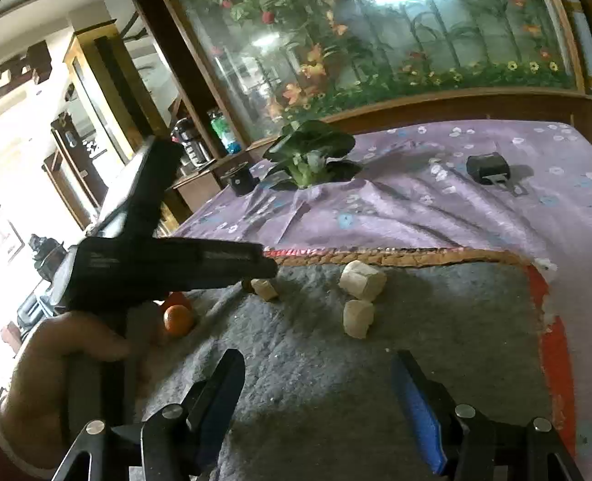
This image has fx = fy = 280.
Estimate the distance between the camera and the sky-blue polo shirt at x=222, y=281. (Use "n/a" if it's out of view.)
n/a
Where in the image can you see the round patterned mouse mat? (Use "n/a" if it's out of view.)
n/a
Please identify which of the surface at x=363, y=204 and the surface at x=363, y=318 is nearest the camera.
the surface at x=363, y=318
